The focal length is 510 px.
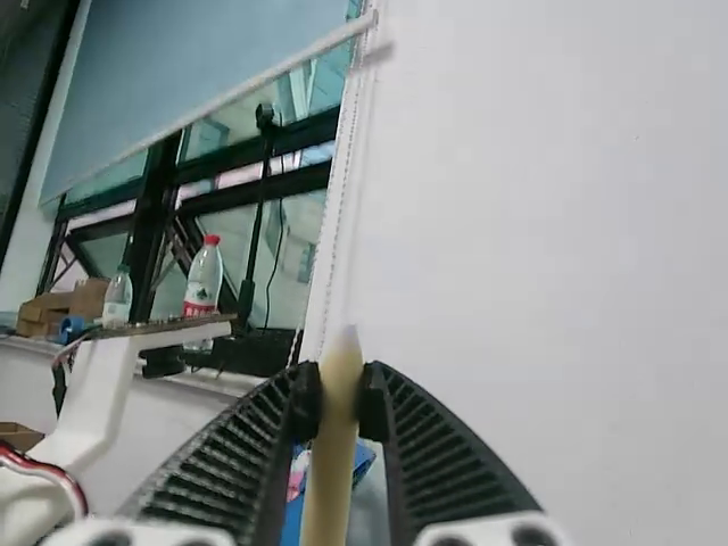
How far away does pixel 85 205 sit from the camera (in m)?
2.081

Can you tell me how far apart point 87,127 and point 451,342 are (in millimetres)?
1586

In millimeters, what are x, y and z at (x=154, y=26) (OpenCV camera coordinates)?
(-633, -705, 1469)

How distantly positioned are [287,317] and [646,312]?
655mm

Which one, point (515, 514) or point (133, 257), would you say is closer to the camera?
point (515, 514)

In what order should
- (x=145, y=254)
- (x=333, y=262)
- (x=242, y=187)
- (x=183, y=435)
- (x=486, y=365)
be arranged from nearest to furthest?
(x=486, y=365)
(x=333, y=262)
(x=183, y=435)
(x=242, y=187)
(x=145, y=254)

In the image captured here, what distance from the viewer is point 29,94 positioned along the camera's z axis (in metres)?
2.112

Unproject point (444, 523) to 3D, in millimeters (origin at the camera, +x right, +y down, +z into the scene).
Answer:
(10, 38, 77)

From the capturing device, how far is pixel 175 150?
1602 mm

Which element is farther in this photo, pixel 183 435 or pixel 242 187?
pixel 242 187

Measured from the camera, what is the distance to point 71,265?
216.0 centimetres

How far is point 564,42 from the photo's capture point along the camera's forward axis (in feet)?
2.005

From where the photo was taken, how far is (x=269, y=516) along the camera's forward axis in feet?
0.280

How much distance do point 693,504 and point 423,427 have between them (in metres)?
0.423

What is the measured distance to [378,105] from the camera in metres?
0.791

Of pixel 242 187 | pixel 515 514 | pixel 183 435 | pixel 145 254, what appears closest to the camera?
pixel 515 514

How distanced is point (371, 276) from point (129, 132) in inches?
40.24

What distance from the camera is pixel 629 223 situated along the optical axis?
1.651 feet

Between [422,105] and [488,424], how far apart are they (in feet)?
1.462

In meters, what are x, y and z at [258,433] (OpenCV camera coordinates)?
(-0.022, 0.030, 0.097)

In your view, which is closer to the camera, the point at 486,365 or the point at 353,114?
the point at 486,365

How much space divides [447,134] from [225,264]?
671mm

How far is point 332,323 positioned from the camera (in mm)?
724
